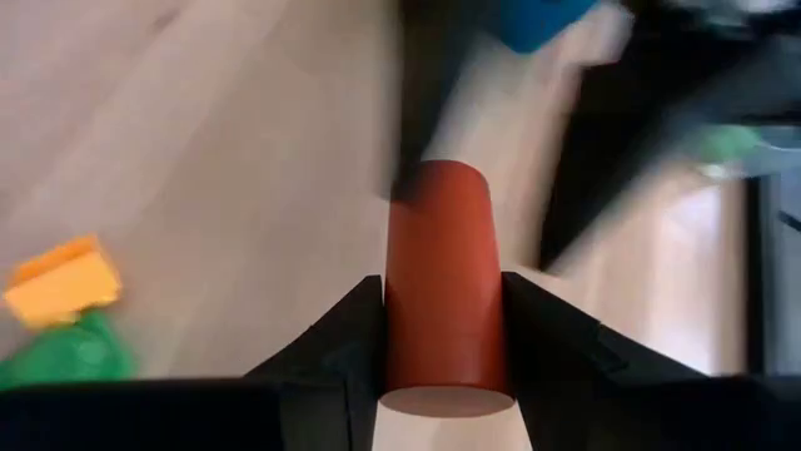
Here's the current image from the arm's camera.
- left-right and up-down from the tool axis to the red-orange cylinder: right 0.000 m, then up 0.011 m
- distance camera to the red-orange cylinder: 0.089 m
